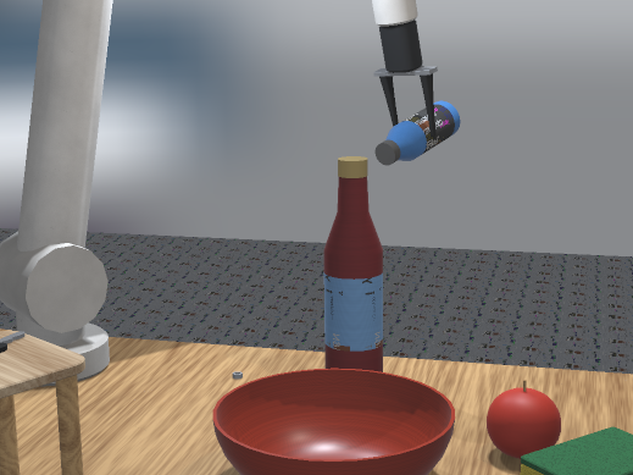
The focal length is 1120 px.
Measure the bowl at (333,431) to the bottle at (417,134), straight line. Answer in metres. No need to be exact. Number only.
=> 0.55
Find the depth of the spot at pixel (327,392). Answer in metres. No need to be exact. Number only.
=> 1.01
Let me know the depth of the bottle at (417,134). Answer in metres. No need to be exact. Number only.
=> 1.43
